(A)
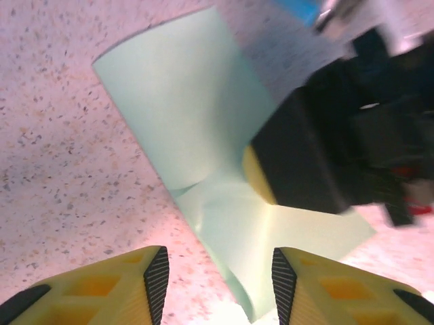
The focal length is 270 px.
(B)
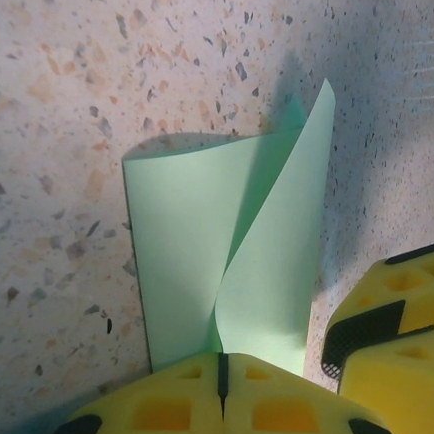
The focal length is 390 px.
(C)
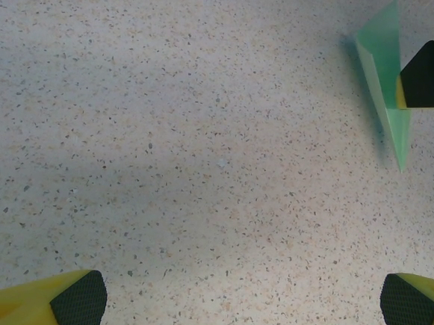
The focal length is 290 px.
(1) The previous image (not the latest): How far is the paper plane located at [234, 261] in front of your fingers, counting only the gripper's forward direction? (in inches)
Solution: 0.7
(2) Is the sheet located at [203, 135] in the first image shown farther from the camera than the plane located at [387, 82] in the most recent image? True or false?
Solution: False
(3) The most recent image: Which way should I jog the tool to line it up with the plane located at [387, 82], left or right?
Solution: right
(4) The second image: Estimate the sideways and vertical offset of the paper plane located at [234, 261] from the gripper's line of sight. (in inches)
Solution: 0.1 right and 0.8 up
